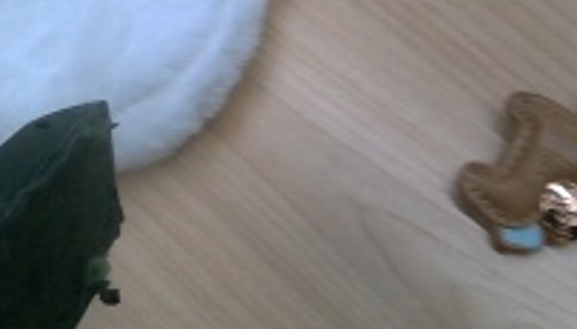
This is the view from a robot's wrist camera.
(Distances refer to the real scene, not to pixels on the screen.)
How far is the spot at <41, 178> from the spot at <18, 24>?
10.5 centimetres
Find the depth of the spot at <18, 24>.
16.1 centimetres
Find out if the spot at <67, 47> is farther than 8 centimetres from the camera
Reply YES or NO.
YES
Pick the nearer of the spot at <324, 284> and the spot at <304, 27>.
the spot at <324, 284>
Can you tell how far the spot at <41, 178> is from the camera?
7.3 centimetres
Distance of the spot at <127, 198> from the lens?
17.1 centimetres
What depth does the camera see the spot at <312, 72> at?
18.0 centimetres
